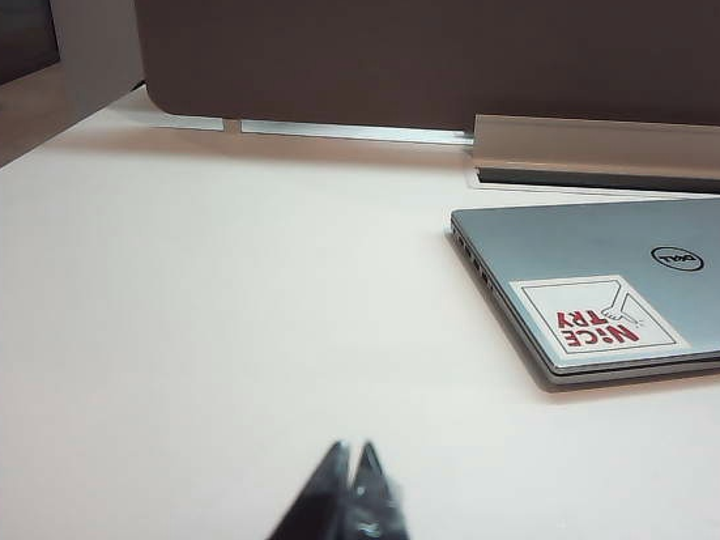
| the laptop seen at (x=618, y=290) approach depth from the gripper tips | 0.300 m. |
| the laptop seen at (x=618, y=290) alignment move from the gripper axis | Right 0.161 m, then down 0.176 m. |
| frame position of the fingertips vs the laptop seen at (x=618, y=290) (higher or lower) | Lower. |
